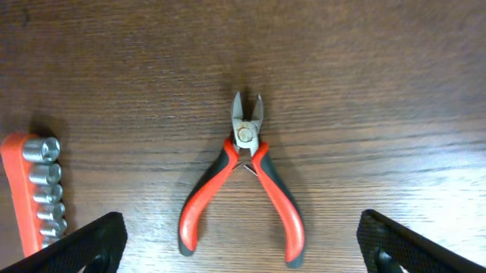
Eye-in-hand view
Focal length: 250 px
On which side, left or right, of the fingers is the orange socket rail?
A: left
B: right
A: left
The pliers within 2.7 cm of the fingers' ends?
A: Yes
B: No
B: No
Where along the depth axis is the orange socket rail, counting from the camera?
A: 25 cm
B: 14 cm
B: 14 cm
